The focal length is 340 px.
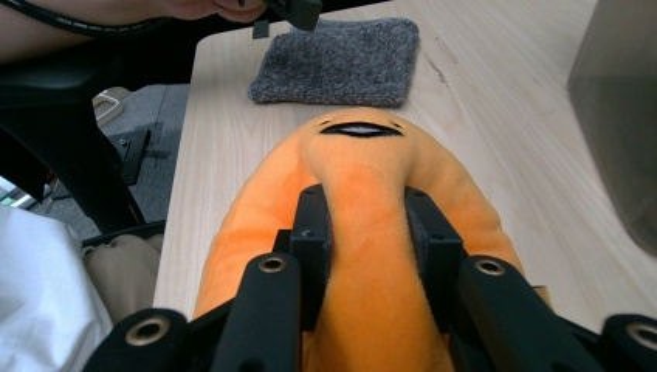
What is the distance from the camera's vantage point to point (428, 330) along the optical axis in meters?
0.07

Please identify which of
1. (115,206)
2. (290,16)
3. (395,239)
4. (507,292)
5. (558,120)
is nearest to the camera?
(507,292)

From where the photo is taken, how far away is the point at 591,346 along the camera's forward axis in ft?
0.19

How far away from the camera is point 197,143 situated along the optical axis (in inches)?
12.33

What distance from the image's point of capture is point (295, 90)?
1.072 feet

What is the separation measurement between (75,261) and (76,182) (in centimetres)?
14.9

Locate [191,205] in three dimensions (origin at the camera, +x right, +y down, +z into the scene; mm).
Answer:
(-108, 15, 266)

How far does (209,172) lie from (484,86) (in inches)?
10.51

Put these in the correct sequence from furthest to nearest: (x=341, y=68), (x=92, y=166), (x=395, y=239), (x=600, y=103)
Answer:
(x=92, y=166) > (x=341, y=68) > (x=600, y=103) > (x=395, y=239)

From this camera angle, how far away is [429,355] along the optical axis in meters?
0.07

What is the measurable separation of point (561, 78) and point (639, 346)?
341 mm

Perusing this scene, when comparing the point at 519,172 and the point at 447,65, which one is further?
the point at 447,65

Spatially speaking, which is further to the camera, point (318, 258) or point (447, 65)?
point (447, 65)

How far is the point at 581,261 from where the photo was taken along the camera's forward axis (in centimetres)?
20.4

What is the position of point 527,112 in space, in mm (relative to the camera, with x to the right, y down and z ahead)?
(174, -64, 292)

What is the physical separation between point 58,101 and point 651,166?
0.46 m

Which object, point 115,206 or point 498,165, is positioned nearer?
point 498,165

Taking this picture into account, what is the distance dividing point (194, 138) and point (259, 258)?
27.7 cm

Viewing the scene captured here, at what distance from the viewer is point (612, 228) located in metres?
0.22

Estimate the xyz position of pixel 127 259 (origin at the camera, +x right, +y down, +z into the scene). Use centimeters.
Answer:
(-19.3, 7.1, 32.3)

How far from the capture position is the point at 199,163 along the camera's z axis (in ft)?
0.97

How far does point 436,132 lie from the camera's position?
289 mm

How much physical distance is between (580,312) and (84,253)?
42.2cm
